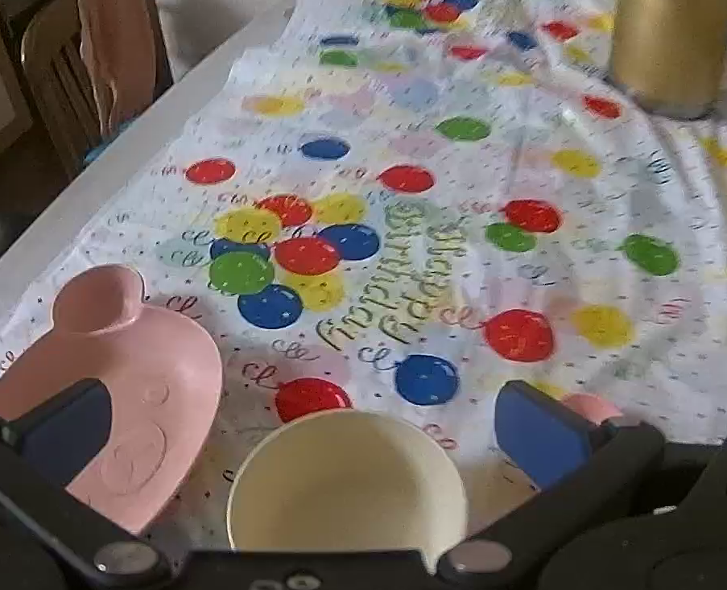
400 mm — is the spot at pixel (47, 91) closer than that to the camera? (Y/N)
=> N
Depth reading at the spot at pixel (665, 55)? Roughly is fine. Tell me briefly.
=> It's 542 mm away.
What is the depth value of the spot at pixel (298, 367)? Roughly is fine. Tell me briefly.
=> The depth is 395 mm.
